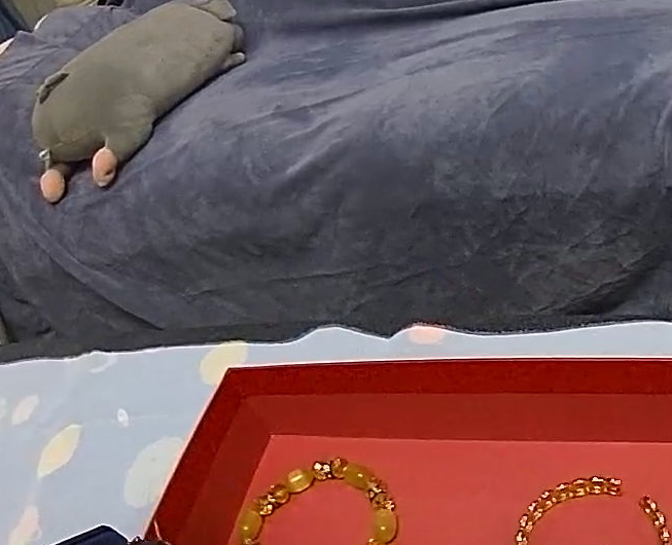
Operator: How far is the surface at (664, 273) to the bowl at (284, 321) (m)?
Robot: can't see any bowl
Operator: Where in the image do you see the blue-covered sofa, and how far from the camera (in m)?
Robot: (634, 69), 0.638m
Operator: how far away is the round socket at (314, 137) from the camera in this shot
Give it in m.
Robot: not in the image
